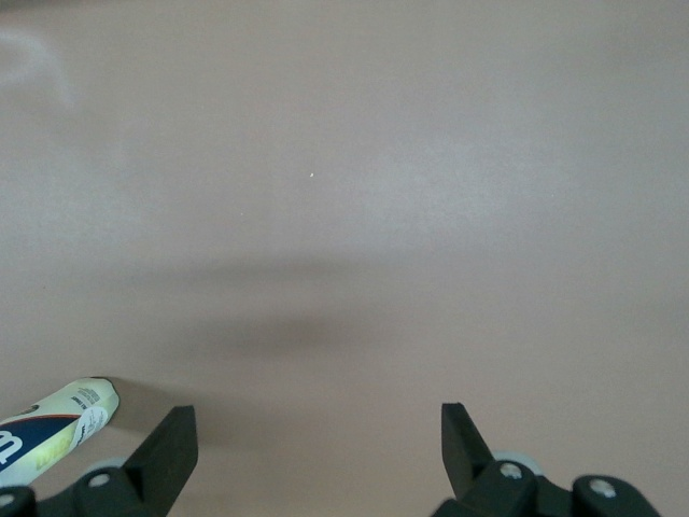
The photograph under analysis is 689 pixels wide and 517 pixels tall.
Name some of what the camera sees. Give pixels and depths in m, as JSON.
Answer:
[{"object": "can", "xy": [48, 431], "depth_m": 0.450}]

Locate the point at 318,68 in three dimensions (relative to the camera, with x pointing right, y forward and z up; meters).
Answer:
(-0.038, 0.538, 0.249)

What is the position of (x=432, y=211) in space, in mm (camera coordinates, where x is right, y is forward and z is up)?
(111, 545, 63)

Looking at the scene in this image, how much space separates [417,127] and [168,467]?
19.53 inches

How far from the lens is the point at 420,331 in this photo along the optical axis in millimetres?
558

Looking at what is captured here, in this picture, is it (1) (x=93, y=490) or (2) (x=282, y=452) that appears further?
(2) (x=282, y=452)

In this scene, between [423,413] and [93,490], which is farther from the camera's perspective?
[423,413]

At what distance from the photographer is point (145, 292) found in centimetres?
57.3

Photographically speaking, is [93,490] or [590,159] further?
[590,159]

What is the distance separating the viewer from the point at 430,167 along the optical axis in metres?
0.541

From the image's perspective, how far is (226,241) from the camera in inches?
22.13

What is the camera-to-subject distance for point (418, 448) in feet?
1.876

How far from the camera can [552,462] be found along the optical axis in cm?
56.4

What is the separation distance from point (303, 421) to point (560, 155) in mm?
492

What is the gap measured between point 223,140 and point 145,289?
230mm

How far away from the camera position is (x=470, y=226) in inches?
21.42

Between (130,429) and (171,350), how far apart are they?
0.133 m

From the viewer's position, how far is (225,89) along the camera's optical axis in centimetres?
54.6
